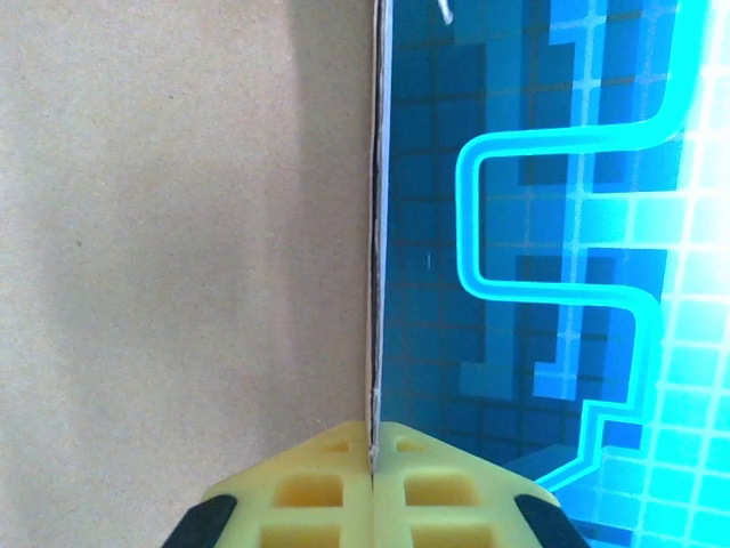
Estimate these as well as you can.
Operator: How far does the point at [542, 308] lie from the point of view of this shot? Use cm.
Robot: Its depth is about 35.9 cm.
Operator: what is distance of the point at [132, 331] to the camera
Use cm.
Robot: It's about 24.2 cm away.
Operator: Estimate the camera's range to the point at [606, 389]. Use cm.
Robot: Looks like 36.4 cm.
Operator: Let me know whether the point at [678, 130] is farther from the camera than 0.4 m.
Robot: Nope
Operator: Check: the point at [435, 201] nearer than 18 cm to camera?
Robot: Nope
